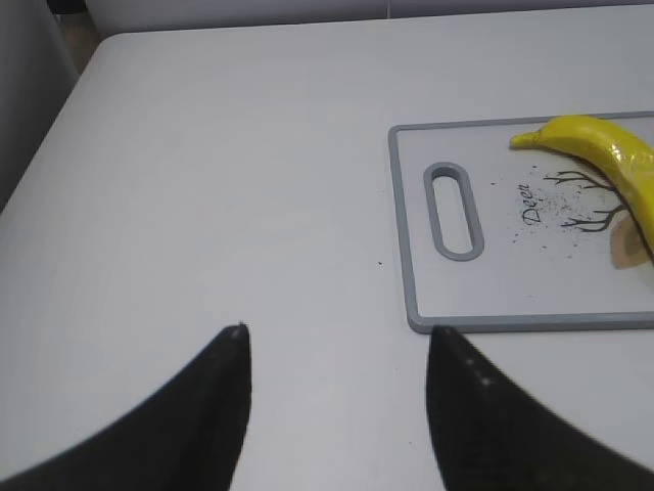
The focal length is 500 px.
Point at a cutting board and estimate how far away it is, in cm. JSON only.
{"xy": [521, 240], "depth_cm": 41.1}
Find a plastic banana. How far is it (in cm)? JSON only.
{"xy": [591, 138], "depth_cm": 44.1}
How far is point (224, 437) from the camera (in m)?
0.097
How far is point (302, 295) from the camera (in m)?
0.399
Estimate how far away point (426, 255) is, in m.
0.411
